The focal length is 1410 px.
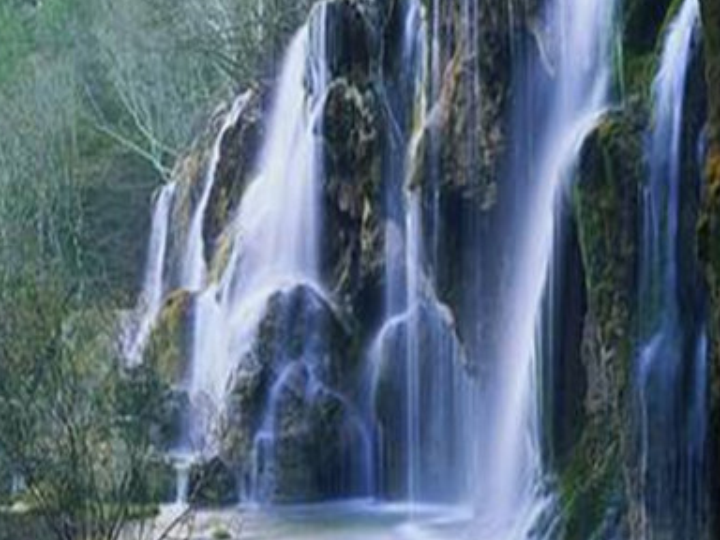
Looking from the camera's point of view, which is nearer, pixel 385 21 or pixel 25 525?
pixel 25 525

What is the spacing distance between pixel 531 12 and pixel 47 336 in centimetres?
657

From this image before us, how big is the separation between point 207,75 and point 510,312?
914 inches

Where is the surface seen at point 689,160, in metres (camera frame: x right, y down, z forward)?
(2.56, -0.85, 11.12)

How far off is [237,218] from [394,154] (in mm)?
5741

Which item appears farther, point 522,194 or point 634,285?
point 522,194

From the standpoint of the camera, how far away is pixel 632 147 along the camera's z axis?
38.5ft

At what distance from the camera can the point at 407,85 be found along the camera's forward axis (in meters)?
20.0

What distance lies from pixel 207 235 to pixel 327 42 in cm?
735

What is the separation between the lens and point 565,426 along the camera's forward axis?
1306cm

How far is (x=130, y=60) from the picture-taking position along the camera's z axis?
37.7 metres

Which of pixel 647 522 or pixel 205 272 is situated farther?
pixel 205 272

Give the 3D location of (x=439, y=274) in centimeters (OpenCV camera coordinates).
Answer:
(99, 6, 1768)

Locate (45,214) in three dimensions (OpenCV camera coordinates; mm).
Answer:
(-6887, -1214, 30609)

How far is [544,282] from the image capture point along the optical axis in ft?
43.8

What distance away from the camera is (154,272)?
3218 cm

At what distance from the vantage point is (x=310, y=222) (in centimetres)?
2255

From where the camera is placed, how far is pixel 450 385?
62.5 feet

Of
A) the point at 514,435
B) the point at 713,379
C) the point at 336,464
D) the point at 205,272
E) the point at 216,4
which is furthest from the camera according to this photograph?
the point at 216,4

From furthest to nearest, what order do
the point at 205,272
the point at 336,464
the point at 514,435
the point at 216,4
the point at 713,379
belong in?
the point at 216,4
the point at 205,272
the point at 336,464
the point at 514,435
the point at 713,379

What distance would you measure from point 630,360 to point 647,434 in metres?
0.67

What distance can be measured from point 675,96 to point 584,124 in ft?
8.06

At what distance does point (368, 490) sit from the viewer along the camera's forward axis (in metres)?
19.7
